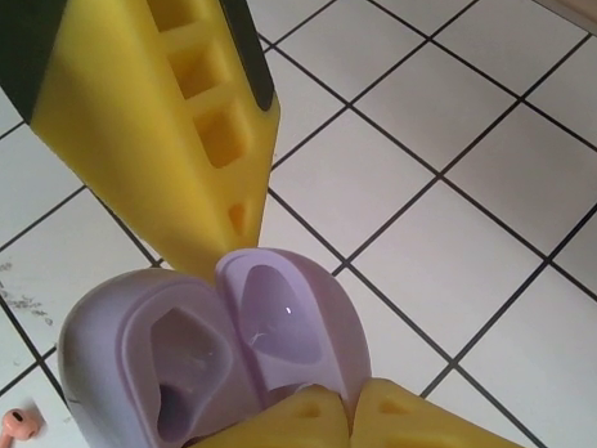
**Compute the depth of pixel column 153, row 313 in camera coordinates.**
Roughly 0.076 meters from the viewpoint.

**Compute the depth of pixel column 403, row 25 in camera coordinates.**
Roughly 0.456 meters from the viewpoint.

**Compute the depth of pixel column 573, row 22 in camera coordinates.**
Roughly 0.431 meters from the viewpoint.

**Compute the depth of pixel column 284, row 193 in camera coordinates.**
Roughly 0.396 meters from the viewpoint.

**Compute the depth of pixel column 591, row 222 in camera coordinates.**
Roughly 0.348 meters from the viewpoint.

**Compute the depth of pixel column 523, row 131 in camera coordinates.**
Roughly 0.389 meters from the viewpoint.

